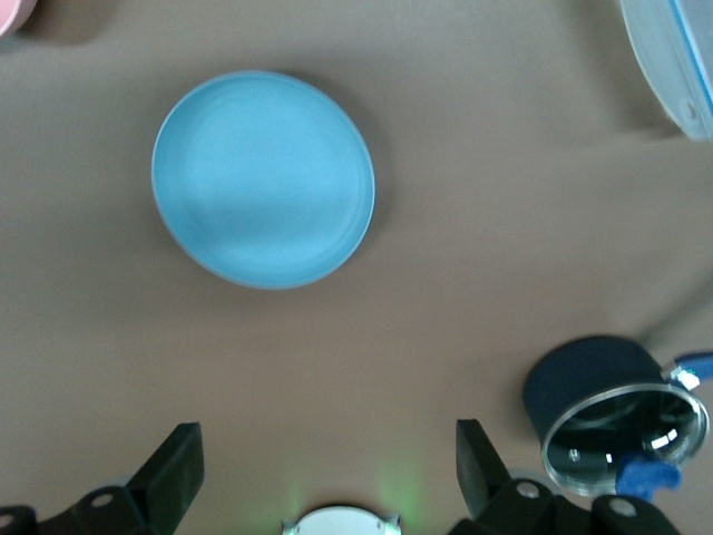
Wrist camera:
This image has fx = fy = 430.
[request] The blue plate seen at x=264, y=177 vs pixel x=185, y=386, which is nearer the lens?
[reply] The blue plate seen at x=264, y=177 is the nearer one.
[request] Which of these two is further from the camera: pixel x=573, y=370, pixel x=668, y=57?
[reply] I think pixel x=573, y=370.
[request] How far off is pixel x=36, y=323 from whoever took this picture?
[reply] Its depth is about 19.1 inches.
